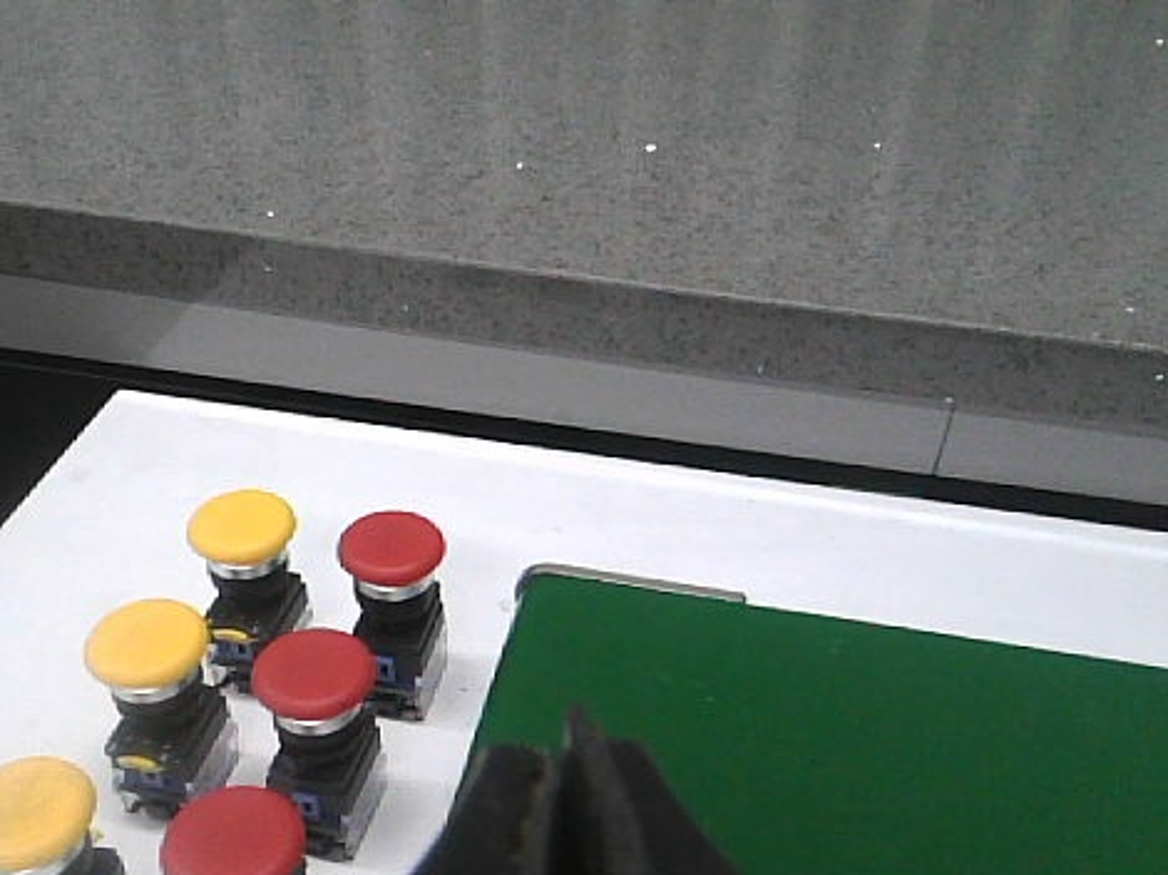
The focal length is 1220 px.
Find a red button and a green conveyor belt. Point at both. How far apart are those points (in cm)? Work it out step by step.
Red button: at (239, 838), depth ≈ 33.8 cm
Green conveyor belt: at (1079, 858), depth ≈ 34.6 cm
Gap in the image plane ≈ 23.5 cm
Depth gap = 34.6 - 33.8 = 0.8 cm
Total distance = sqrt(gap in the image plane^2 + depth gap^2) = sqrt(23.5^2 + 0.8^2) = 23.5 cm
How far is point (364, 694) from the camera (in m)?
0.382
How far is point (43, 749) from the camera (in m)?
0.450
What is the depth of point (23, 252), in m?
0.597
